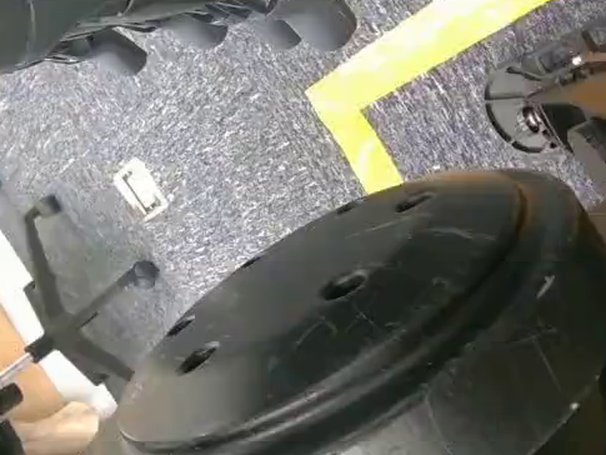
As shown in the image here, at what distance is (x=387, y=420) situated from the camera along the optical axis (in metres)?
0.091

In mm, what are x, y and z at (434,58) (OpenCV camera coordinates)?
(171, -226, 759)

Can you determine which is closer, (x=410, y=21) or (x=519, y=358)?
(x=519, y=358)

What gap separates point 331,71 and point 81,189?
66.0 cm

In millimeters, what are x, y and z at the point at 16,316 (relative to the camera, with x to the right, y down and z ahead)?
(-788, 249, 1395)

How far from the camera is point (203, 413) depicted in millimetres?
108

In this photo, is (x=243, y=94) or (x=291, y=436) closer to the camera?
(x=291, y=436)

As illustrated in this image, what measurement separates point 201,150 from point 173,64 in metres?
0.162

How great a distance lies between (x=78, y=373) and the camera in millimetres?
1397

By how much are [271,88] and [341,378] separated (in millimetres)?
822

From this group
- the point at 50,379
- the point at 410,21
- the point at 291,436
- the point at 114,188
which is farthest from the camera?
the point at 50,379

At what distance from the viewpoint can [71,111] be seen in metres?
1.093

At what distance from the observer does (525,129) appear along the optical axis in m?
0.709

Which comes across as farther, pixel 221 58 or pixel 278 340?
pixel 221 58

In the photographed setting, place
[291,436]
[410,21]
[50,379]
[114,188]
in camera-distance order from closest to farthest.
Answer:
[291,436] → [410,21] → [114,188] → [50,379]

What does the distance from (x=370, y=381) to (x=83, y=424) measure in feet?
5.107

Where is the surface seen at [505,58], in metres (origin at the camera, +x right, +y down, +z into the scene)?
(0.248, -0.212, 0.724)

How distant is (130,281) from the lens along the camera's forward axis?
3.836 feet

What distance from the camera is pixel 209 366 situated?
12.0cm

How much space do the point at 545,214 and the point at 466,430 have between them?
0.053 m

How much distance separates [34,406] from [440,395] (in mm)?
1605

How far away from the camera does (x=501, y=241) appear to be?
0.113m

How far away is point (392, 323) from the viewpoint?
0.335 feet
